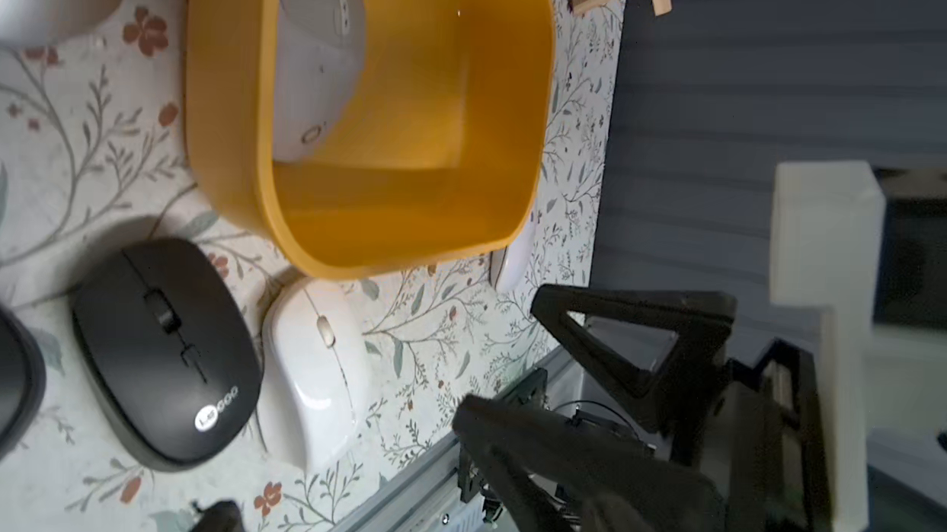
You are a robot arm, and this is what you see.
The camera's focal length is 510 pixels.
Looking at this picture, how long is the black mouse near (160, 324)? I need it in cm. Reply in plain English.
Answer: I make the black mouse near (160, 324) about 8.5 cm.
From where the camera stands, is the black mouse near (160, 324) or the glossy white mouse near (317, 372) closer? Reply in plain English.
Answer: The black mouse is the nearer one.
Camera-to-flower sticker near (145, 33) range? I need it in cm. Reply in plain English.
Answer: Approximately 19.1 cm.
